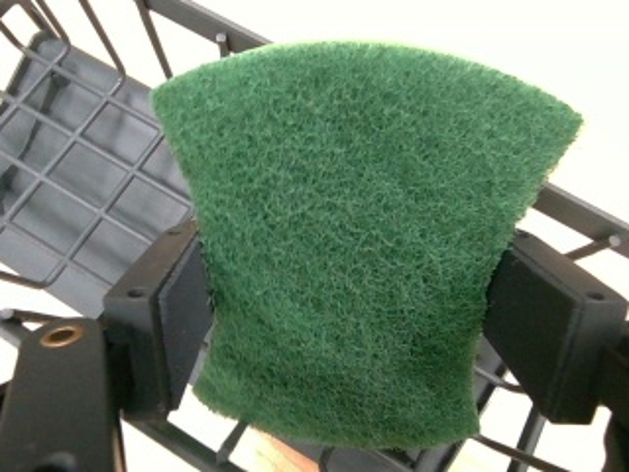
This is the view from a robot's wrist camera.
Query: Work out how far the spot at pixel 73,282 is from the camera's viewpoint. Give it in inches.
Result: 6.9 inches from the camera.
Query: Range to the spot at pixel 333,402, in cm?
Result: The camera is 8.6 centimeters from the spot at pixel 333,402.
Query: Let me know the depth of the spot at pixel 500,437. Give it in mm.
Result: That's 183 millimeters.
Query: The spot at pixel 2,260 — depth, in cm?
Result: 17.7 centimeters, roughly.
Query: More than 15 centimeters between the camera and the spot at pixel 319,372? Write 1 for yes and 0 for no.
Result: 0
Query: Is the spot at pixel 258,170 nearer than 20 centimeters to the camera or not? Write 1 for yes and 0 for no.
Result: 1
